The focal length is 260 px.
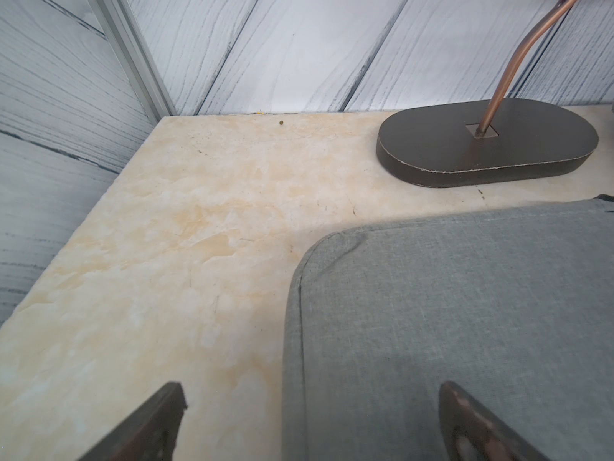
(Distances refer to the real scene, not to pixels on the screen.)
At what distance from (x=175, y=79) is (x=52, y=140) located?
0.160 metres

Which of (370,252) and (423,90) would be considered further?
(423,90)

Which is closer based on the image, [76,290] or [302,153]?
[76,290]

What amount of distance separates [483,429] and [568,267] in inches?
5.81

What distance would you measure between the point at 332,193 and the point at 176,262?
153mm

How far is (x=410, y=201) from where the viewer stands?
242 mm

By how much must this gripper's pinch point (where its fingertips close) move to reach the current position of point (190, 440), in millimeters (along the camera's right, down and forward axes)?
(-62, 56, 44)

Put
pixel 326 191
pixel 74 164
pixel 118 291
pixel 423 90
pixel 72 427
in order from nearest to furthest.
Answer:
pixel 72 427, pixel 118 291, pixel 326 191, pixel 74 164, pixel 423 90

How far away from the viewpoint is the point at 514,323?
138mm

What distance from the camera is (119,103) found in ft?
1.168

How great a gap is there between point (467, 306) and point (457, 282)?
15 millimetres

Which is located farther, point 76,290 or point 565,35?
point 565,35

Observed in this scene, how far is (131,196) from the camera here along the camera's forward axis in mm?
264

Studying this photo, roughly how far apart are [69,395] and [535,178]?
40.4cm

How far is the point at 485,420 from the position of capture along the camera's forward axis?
0.234 feet

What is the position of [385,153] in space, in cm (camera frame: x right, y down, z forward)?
(7.8, -7.2, 26.3)

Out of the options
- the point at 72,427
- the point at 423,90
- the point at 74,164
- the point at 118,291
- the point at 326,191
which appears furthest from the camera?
the point at 423,90

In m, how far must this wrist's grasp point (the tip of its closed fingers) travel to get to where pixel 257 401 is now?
0.072

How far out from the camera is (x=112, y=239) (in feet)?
0.752

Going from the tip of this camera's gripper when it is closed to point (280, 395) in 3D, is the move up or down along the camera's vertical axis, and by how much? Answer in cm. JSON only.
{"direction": "down", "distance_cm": 3.8}

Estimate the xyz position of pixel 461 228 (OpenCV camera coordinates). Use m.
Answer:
(0.113, -0.001, 0.193)

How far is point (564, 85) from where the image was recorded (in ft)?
1.142

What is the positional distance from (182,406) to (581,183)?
0.354 metres

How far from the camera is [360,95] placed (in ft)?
1.198

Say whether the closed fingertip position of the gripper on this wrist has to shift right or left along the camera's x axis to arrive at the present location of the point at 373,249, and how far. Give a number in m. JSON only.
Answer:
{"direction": "right", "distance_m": 0.050}

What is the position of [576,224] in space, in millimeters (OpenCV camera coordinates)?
(193, -4, 191)

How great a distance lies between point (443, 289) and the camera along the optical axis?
154 mm
